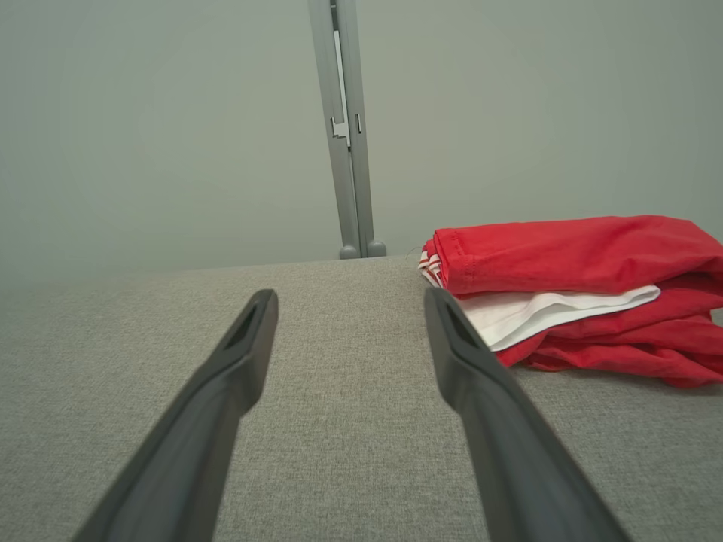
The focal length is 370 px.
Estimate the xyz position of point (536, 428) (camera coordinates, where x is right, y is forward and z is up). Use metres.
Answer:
(0.031, 0.067, -0.028)

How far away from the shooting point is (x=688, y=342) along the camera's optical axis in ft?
0.778

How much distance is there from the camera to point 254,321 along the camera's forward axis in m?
0.094

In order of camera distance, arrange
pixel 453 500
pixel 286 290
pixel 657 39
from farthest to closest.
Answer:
pixel 657 39
pixel 286 290
pixel 453 500

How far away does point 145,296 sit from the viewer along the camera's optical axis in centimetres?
39.8

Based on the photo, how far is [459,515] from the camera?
0.186 m

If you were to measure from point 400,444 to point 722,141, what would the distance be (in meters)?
0.720

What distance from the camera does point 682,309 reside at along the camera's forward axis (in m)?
0.242

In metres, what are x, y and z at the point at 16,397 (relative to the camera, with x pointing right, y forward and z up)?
(-0.277, 0.271, -0.103)

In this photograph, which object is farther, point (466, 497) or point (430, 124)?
point (430, 124)

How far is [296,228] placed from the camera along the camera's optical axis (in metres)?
0.680

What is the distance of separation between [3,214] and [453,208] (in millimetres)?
916

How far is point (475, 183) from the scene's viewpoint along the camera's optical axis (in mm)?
639

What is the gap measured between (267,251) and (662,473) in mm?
627

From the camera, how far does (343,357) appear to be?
28.3 cm

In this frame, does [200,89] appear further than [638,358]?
Yes

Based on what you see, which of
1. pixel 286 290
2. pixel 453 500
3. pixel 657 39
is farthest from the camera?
pixel 657 39

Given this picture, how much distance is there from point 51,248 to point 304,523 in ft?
2.828

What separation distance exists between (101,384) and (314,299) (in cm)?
19.1

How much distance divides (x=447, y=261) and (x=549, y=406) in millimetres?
114

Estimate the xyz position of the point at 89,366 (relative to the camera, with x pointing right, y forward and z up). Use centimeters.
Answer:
(-23.1, 29.7, -8.2)

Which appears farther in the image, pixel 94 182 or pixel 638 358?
pixel 94 182

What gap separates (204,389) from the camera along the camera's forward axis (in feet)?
0.241
